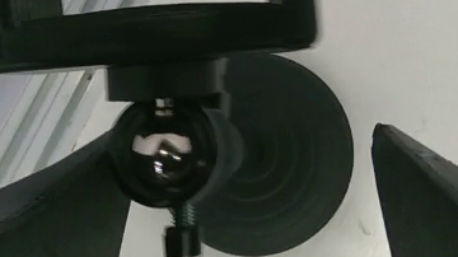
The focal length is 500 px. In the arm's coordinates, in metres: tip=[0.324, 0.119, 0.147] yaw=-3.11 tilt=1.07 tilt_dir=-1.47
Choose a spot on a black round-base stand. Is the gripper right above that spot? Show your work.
Black round-base stand: at (286, 190)
Where the gripper would land: (254, 135)
Offset right in the image ≈ 0.000 m
Offset up in the image ≈ -0.021 m
Image right, in the arm's axes = (cos(yaw), sin(yaw)) = (cos(-3.11), sin(-3.11)) = (-1.000, -0.032)
Image up, in the arm's axes = (-sin(yaw), cos(yaw)) = (0.032, -1.000)
Move = offset right × image right + offset up × image up = 0.000 × (-1.000, -0.032) + (-0.021) × (0.032, -1.000) = (-0.001, 0.021) m
Goal = tip + move = (0.324, 0.119) + (-0.001, 0.021) = (0.323, 0.140) m
Length of the move = √((-0.001)² + 0.021²) = 0.021 m
Lined up (within 0.02 m)? 0.021 ≥ 0.02, so no
